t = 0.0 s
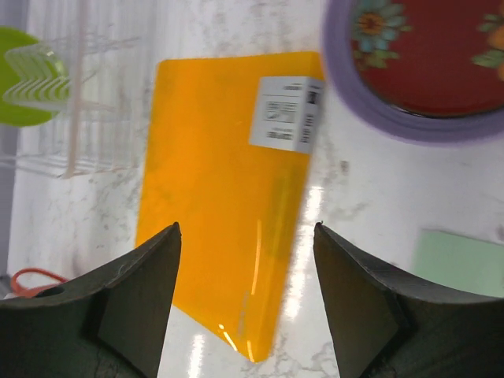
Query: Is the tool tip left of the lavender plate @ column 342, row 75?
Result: Yes.
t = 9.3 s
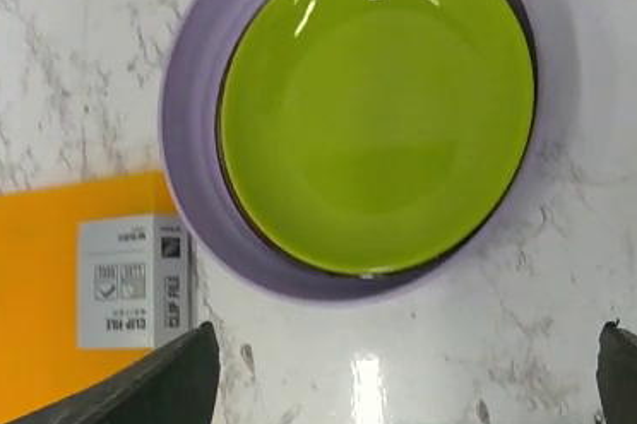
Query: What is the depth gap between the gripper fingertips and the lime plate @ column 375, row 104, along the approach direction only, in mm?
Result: Roughly 184 mm.
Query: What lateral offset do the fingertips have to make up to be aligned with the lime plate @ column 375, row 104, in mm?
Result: 16 mm to the left.
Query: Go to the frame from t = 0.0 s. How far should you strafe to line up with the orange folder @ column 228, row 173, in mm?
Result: 22 mm to the left.
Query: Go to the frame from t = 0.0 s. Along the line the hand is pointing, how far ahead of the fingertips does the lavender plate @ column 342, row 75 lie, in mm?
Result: Roughly 166 mm.
